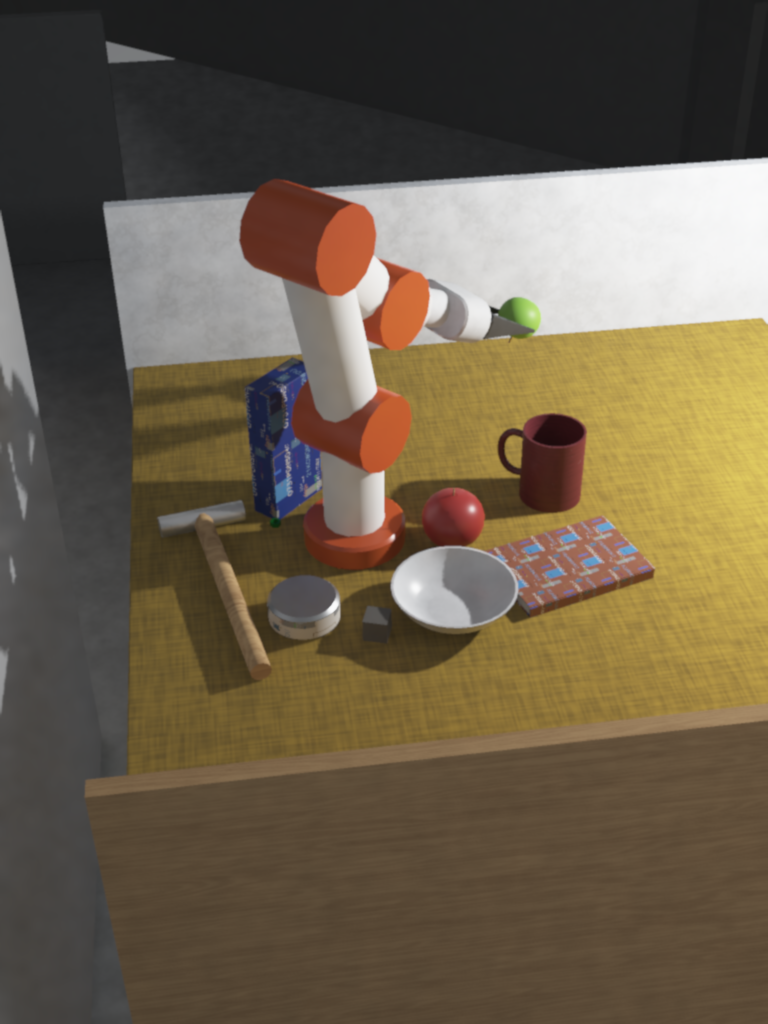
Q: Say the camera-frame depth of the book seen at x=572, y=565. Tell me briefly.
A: Around 1.64 metres.
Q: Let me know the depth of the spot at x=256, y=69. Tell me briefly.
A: 5.49 metres.
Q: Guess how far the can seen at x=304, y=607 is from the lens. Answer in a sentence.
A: The depth is 1.56 metres.
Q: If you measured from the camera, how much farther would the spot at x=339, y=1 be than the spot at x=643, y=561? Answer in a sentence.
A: The gap is 3.42 metres.
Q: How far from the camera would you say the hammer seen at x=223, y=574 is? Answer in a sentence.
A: I'd say 1.62 metres.
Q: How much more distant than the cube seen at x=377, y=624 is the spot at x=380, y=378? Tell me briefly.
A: About 0.49 metres.
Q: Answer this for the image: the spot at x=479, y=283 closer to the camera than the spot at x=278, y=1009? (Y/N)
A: N.
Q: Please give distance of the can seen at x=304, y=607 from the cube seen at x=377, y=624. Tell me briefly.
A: About 0.09 metres apart.
